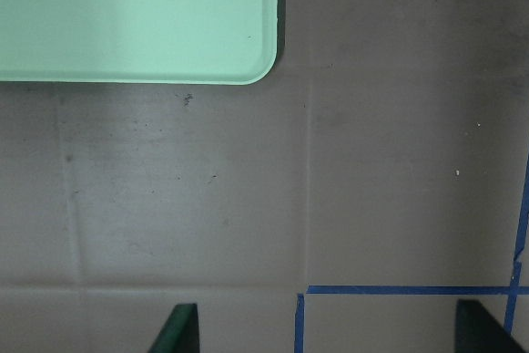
Question for the scene: gripper goes 7.7 inches ahead in its facing direction — is the mint-green tray seen at (96, 10) still beyond it? Yes or no?
Answer: Yes.
Determine the left-right offset of the mint-green tray seen at (96, 10) from the fingertips. In inches, please.
Answer: That's 7.8 inches to the left.
